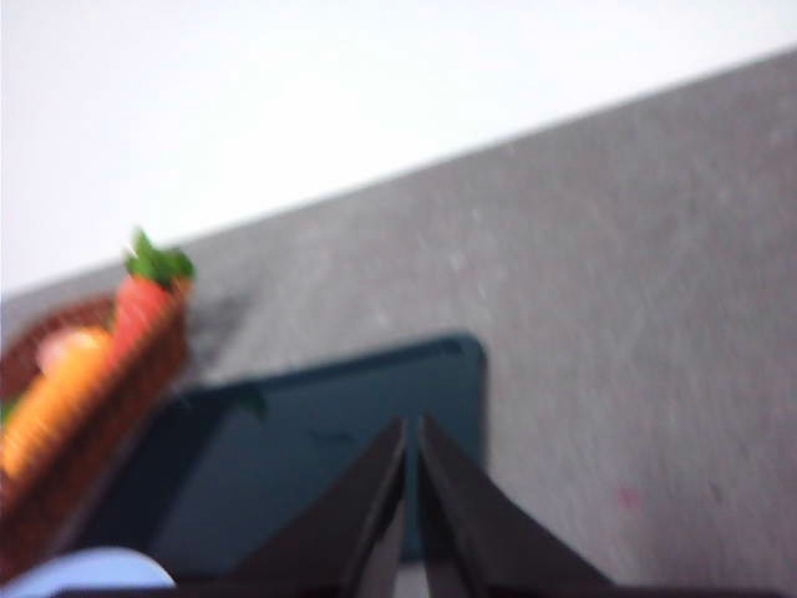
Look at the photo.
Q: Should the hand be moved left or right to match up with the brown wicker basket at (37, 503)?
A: left
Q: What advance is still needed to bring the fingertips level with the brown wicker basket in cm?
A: 18.3cm
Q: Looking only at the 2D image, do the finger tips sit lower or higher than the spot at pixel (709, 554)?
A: higher
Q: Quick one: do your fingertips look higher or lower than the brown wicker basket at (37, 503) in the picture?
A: higher
